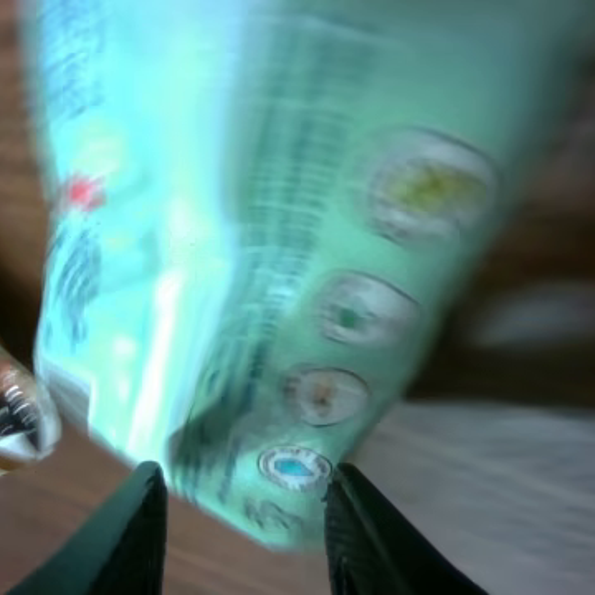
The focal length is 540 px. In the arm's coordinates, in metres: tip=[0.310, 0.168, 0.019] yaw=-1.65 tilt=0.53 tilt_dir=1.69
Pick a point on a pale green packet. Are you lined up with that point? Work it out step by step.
Pale green packet: at (293, 141)
Spot straight below the gripper: (280, 438)
Gap right in the image ≈ -0.004 m
Gap up in the image ≈ 0.057 m
Image right, in the arm's axes = (cos(yaw), sin(yaw)) = (cos(-1.65), sin(-1.65)) = (-0.079, -0.997)
Image up, in the arm's axes = (-sin(yaw), cos(yaw)) = (0.997, -0.079)
Move = gap right × image right + gap up × image up = -0.004 × (-0.079, -0.997) + 0.057 × (0.997, -0.079) = (0.057, -0.001) m
Goal = tip + move = (0.310, 0.168) + (0.057, -0.001) = (0.367, 0.167) m
Length of the move = √(0.057² + (-0.001)²) = 0.057 m
Lined up (within 0.02 m)? 0.057 ≥ 0.02, so no
